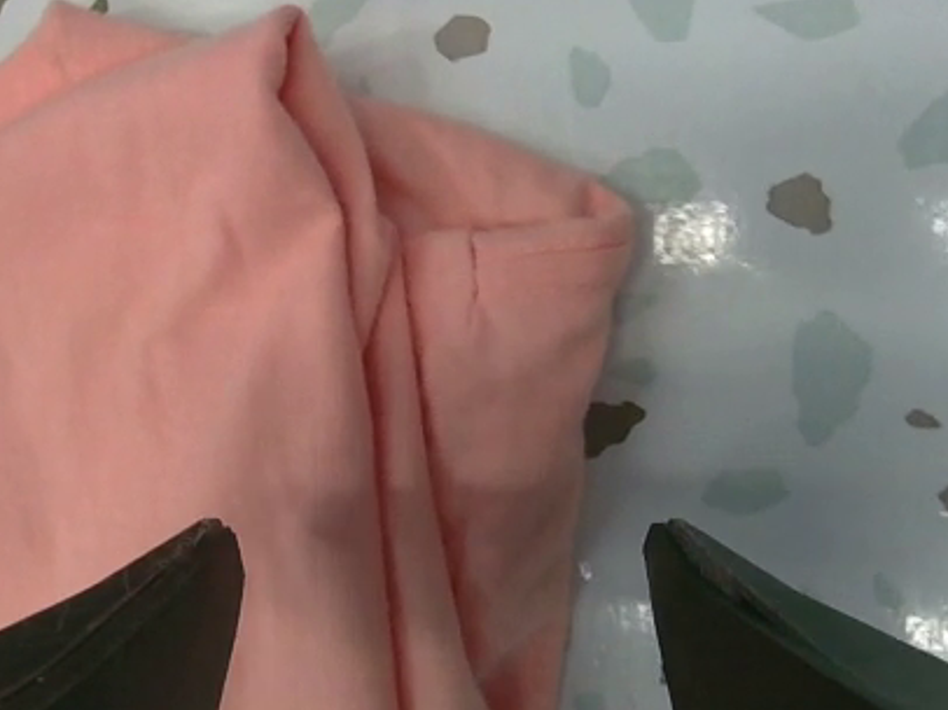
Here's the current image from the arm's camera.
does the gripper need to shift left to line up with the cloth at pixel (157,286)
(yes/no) Yes
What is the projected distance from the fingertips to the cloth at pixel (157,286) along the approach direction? Roughly 4.5 centimeters
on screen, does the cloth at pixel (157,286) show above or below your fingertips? Above
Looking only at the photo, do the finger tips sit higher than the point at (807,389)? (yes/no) No
